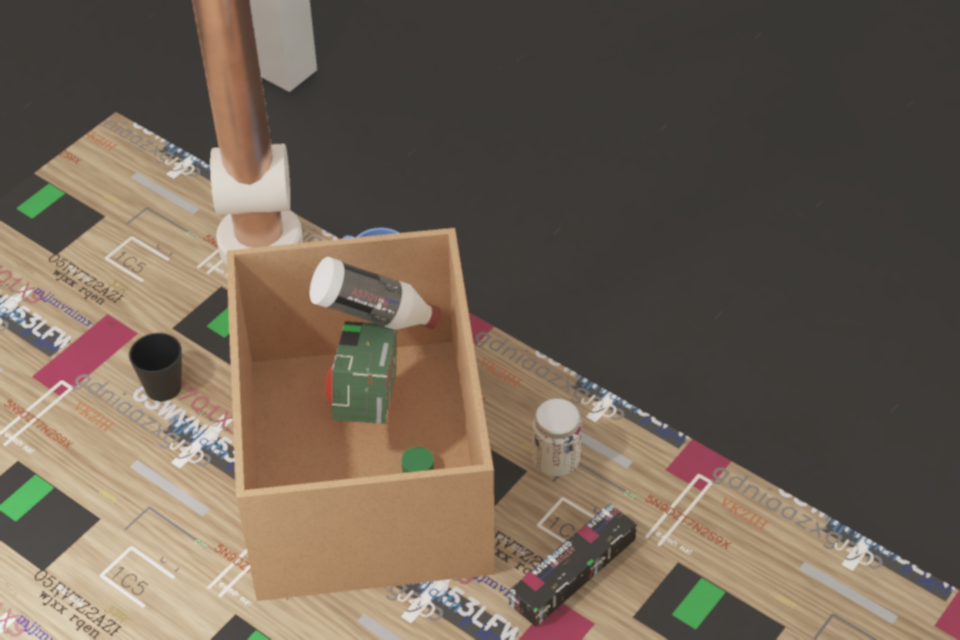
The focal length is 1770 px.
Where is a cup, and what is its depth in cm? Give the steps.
Location: (158, 365)
Edge pixels: (155, 333), (155, 400)
Size in the image = 400 - 333 = 67 px
Physical size ≈ 9.1 cm
Distance = focal length × physical size / size in the image = 1770 × 9.1 / 67 = 240.4 cm
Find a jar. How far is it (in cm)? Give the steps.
Location: (556, 437)
Edge pixels: (555, 475), (558, 399)
Size in the image = √((558 - 555)² + (475 - 399)²) = 76 px
Physical size ≈ 10.3 cm
Distance = focal length × physical size / size in the image = 1770 × 10.3 / 76 = 239.9 cm
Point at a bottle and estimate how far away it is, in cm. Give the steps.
Location: (370, 296)
Edge pixels: (313, 277), (439, 319)
Size in the image = √((439 - 313)² + (319 - 277)²) = 133 px
Physical size ≈ 17.6 cm
Distance = focal length × physical size / size in the image = 1770 × 17.6 / 133 = 234.2 cm
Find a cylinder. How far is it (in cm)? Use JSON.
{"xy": [417, 460], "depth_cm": 232.5}
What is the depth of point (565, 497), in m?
2.315
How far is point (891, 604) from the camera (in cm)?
220.0
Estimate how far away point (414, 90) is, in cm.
398.6
